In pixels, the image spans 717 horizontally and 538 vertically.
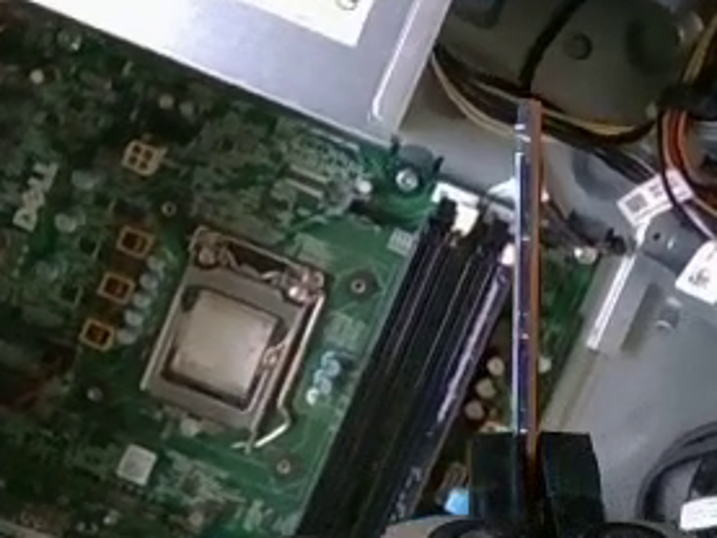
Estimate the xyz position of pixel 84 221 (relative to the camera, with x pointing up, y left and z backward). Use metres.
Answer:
(0.018, 0.100, -0.384)

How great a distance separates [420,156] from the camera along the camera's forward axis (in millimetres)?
381

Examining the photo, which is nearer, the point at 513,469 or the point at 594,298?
the point at 513,469

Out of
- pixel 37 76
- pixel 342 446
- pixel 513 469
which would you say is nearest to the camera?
pixel 513 469

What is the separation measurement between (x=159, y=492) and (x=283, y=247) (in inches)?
4.17

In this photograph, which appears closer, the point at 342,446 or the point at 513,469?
the point at 513,469

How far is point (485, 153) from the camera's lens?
38.2 cm

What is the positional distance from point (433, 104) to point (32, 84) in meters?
0.146

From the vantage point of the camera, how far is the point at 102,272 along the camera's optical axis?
0.387 meters

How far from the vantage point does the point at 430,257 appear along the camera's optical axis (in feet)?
1.229

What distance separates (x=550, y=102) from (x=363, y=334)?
0.112m

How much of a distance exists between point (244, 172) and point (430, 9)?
16.3 centimetres

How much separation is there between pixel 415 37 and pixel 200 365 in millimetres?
194

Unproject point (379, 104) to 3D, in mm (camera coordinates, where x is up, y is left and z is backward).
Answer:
(38, -5, -232)

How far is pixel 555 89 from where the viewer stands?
14.87 inches

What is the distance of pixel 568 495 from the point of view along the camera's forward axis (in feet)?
0.461

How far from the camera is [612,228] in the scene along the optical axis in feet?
1.262

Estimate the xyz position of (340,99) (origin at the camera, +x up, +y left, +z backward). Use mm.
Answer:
(39, 4, -232)

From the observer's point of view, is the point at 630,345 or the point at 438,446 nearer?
the point at 438,446

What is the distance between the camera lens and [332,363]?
38.3 centimetres

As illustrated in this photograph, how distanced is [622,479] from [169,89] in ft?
0.766

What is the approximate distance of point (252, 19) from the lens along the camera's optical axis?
0.754ft

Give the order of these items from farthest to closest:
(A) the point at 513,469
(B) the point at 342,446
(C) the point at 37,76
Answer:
1. (B) the point at 342,446
2. (C) the point at 37,76
3. (A) the point at 513,469
